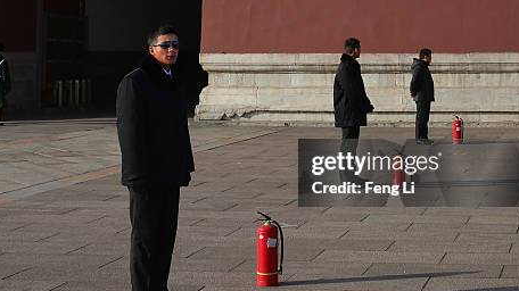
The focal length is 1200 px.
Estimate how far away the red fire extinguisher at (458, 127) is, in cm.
1596.1
